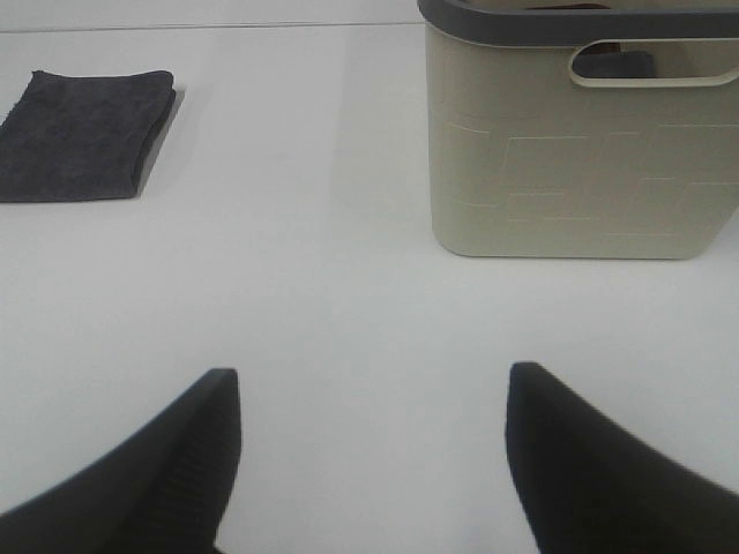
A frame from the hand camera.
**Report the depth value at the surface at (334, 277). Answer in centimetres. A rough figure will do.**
46 centimetres

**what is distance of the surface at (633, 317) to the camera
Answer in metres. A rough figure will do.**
0.43 metres

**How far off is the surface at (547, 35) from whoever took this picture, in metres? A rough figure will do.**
0.30 metres

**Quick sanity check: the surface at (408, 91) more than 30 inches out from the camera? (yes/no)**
no

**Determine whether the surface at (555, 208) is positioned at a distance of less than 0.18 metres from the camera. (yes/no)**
no

